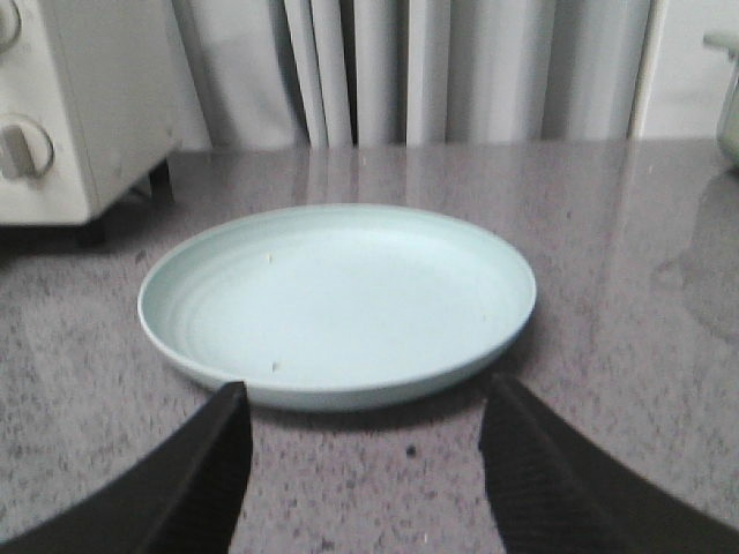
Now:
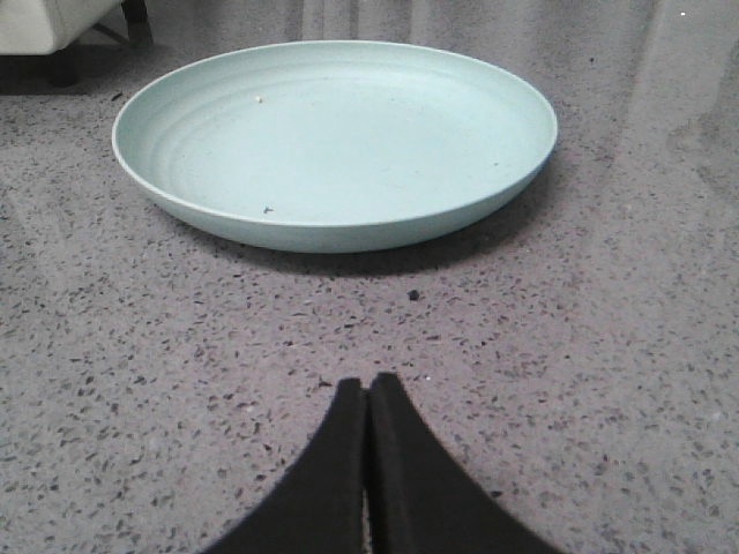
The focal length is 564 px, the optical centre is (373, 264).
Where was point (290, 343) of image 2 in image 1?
[294, 502]
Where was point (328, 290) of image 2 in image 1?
[330, 446]
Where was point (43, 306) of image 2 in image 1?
[65, 467]
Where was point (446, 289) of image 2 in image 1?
[441, 444]
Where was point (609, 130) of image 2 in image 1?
[587, 283]
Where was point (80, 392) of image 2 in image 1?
out of view
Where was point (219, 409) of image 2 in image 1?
out of view
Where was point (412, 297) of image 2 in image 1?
[410, 453]
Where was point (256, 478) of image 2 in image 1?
out of view
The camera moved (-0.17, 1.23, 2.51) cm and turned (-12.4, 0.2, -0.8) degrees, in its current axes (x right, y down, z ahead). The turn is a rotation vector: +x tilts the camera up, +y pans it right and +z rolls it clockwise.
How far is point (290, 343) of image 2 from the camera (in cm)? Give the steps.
Same point in image 1: (294, 502)
Lens distortion: small
Without the rotation = (294, 502) rotated by (12.4, -0.2, 0.8) degrees = (295, 367)
Parallax in y = 367 − 343 = 24 px
Pixels from centre = 367 − 264 = 103 px
Depth = (focal length × move down − pixels from centre × move ahead) ÷ parallax = (564 × 1.23 − 103 × 2.51) ÷ 24 = (693.72 − 258.53) ÷ 24 = 435.19 ÷ 24 = 18.1 cm
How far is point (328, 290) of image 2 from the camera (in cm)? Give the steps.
Same point in image 1: (330, 446)
Lens distortion: small
Without the rotation = (330, 446) rotated by (12.4, -0.2, 0.8) degrees = (328, 318)
Parallax in y = 318 − 290 = 28 px
Pixels from centre = 318 − 264 = 54 px
Depth = (focal length × move down − pixels from centre × move ahead) ÷ parallax = (564 × 1.23 − 54 × 2.51) ÷ 28 = (693.72 − 135.54) ÷ 28 = 558.18 ÷ 28 = 19.9 cm
